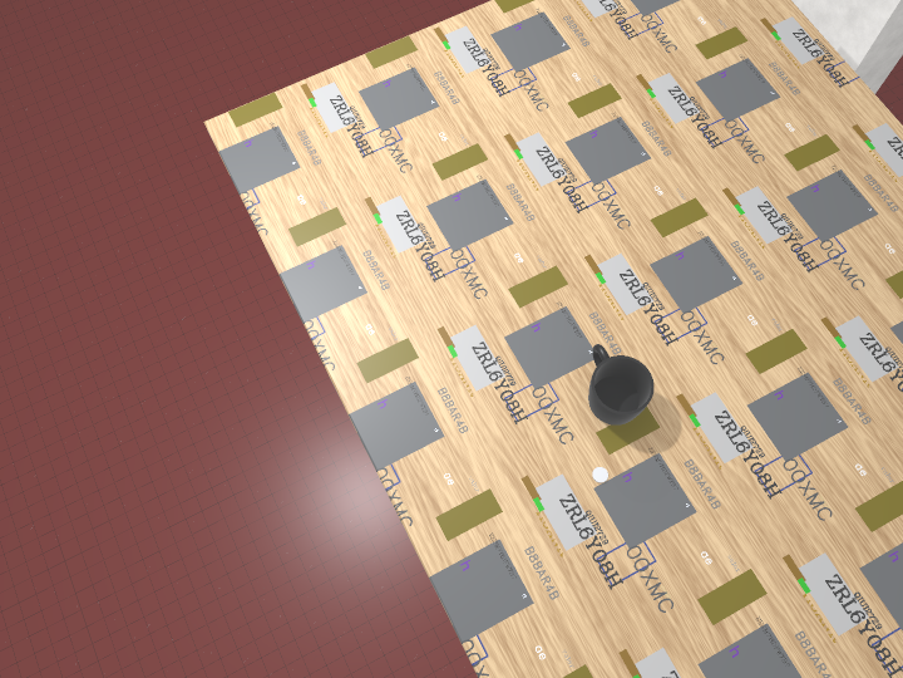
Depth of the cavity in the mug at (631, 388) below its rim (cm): 5.4 centimeters
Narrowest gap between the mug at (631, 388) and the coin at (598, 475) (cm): 5.4 centimeters
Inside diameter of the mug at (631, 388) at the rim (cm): 6.6 centimeters
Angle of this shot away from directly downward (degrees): 22°
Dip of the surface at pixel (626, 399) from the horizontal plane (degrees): 0°
